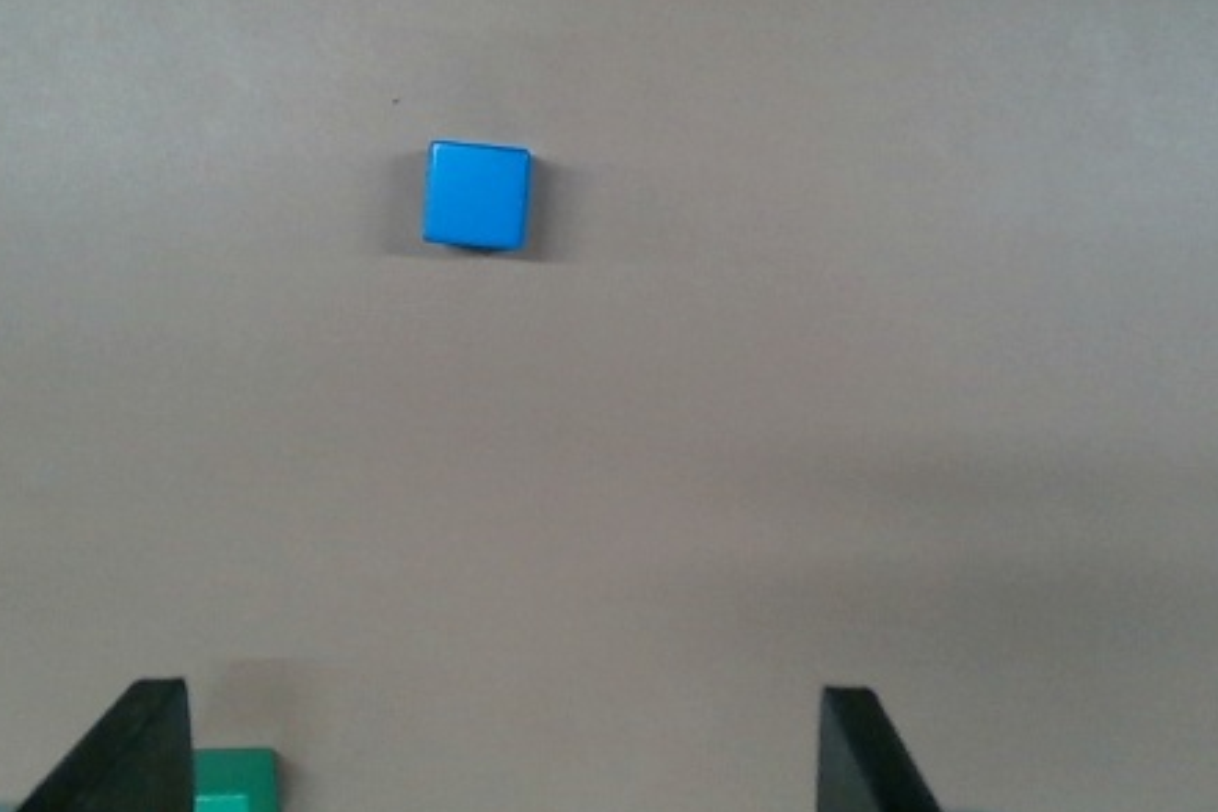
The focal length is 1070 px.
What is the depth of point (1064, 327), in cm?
59.8
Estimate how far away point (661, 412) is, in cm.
59.5
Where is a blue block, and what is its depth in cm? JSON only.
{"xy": [476, 191], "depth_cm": 52.7}
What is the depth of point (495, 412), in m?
0.592
